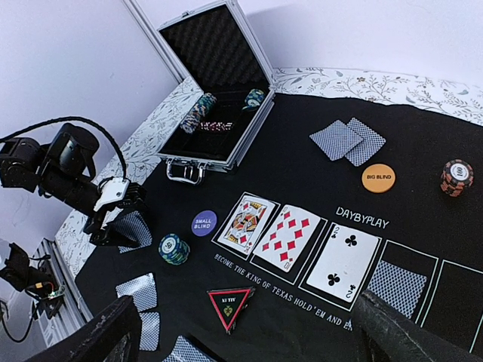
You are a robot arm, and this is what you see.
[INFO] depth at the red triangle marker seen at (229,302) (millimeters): 300
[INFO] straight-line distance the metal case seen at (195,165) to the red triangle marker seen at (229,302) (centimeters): 27.3
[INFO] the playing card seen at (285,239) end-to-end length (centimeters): 8.5
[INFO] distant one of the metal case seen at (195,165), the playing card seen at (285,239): metal case
